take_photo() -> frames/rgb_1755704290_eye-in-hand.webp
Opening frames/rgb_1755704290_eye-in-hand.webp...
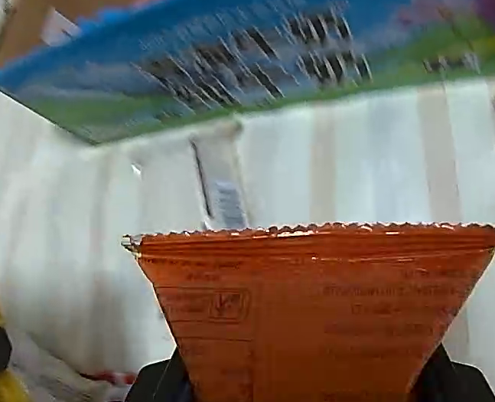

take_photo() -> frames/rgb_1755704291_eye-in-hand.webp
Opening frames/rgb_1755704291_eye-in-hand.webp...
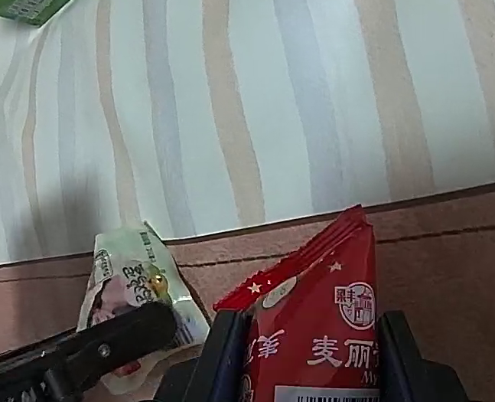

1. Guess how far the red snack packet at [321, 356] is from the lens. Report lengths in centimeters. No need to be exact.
The depth is 10 cm.
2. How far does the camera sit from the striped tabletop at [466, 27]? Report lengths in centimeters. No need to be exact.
About 12 cm.
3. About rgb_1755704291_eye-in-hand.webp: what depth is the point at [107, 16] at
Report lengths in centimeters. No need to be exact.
It's about 24 cm away.
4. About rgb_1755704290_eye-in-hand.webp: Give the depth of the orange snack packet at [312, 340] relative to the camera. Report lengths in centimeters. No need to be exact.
Estimated at 8 cm.
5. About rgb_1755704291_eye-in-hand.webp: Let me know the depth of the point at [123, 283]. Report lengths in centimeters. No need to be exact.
Roughly 18 cm.
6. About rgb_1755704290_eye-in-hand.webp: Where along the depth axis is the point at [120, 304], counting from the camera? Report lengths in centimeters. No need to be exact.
I'd say 27 cm.
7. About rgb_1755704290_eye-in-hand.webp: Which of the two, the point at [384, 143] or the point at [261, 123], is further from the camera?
The point at [261, 123] lies farther out.
